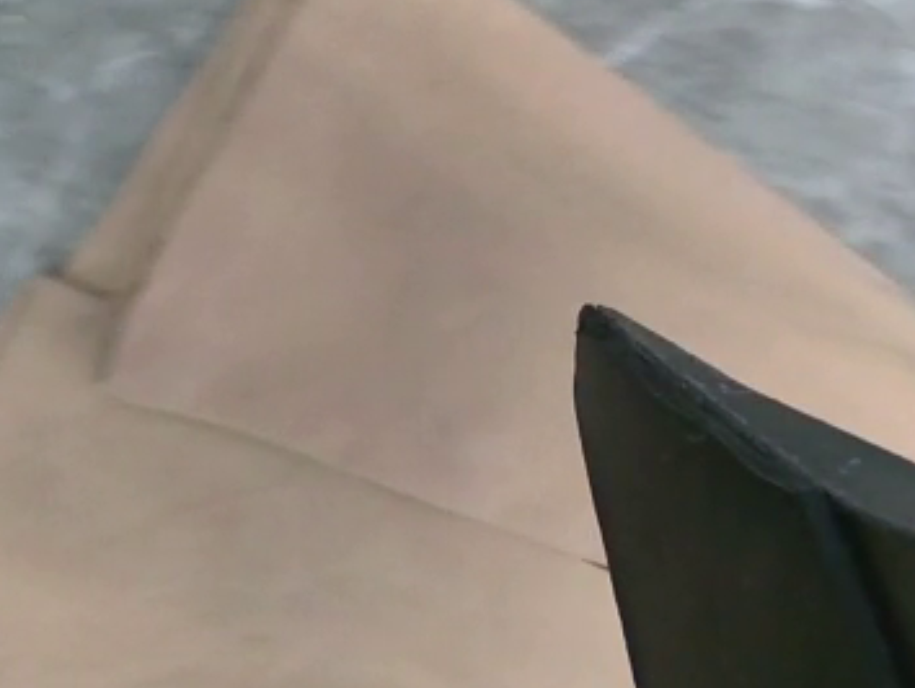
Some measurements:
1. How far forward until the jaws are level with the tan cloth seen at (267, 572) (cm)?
1.1 centimetres
